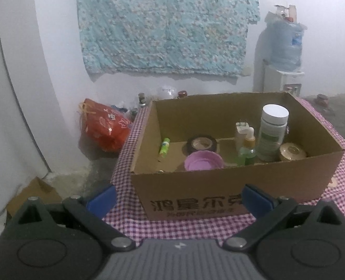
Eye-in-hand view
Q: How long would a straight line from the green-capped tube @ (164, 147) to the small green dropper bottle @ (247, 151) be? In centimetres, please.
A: 19.0 centimetres
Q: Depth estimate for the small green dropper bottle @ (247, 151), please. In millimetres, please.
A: 334 millimetres
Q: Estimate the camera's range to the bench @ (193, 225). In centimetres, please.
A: 28.4 centimetres
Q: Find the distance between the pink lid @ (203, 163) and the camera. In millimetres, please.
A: 405 millimetres
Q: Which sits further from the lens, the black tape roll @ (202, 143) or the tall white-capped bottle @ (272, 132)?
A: the black tape roll
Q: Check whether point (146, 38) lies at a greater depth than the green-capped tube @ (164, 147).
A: yes
